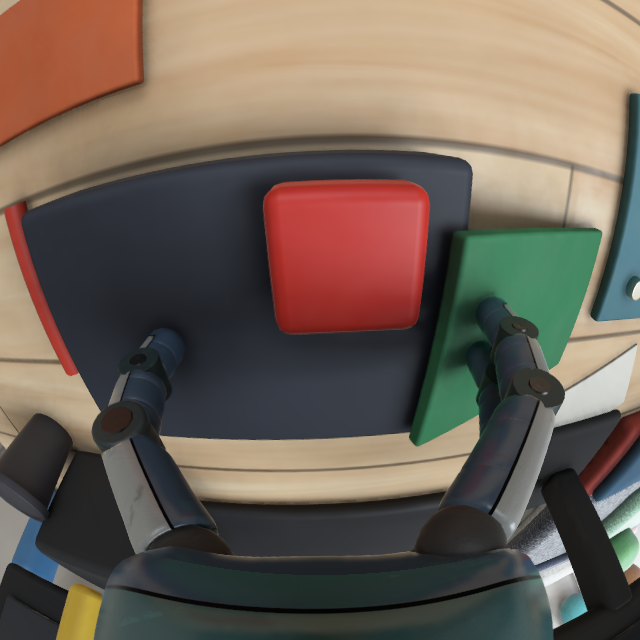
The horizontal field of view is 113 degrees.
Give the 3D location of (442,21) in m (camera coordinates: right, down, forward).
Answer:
(0.056, -0.136, 0.095)

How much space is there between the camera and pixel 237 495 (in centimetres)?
27.8

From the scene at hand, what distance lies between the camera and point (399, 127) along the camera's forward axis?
4.92 inches

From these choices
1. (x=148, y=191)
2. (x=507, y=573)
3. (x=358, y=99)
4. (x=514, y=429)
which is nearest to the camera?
(x=507, y=573)

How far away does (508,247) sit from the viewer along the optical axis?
101 mm

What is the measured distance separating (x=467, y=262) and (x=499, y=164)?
0.081 meters

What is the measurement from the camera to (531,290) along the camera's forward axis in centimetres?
12.2

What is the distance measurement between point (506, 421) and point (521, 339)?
1.33 inches

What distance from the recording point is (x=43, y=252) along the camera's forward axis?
98 mm

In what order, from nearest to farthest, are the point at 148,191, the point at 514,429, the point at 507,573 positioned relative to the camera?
the point at 507,573 < the point at 514,429 < the point at 148,191

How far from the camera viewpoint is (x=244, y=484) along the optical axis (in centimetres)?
26.6

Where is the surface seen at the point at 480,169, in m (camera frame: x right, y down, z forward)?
(0.078, -0.074, 0.134)

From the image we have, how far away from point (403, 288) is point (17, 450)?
0.325 metres

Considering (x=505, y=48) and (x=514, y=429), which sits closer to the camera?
(x=514, y=429)

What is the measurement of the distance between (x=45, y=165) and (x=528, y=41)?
0.264 metres

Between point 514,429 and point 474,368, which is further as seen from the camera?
point 474,368

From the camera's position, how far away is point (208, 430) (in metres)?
0.150

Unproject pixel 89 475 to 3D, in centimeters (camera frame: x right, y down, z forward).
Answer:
(-21.2, 14.3, 22.2)

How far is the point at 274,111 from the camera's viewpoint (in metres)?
0.121

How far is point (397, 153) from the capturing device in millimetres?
92

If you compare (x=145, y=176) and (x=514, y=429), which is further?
(x=145, y=176)

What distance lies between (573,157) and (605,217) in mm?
50

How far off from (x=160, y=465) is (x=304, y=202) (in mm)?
72
